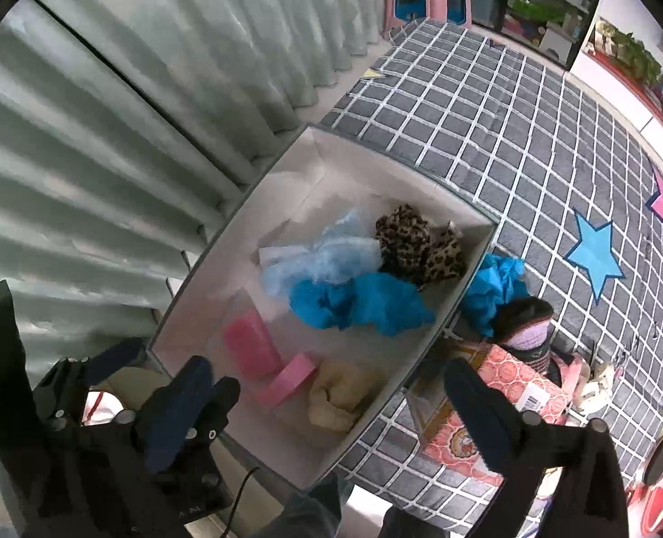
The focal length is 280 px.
Query: What's the z-distance of the point at (401, 177) from the camera?
Result: 24.4 cm
Query: What's the z-distance of the point at (448, 166) from the camera?
Result: 31.2 cm
Query: What's the z-distance of the point at (198, 369) from the camera?
Result: 8.7 cm
Query: What's the z-distance of the point at (440, 126) from the camera?
Result: 32.5 cm
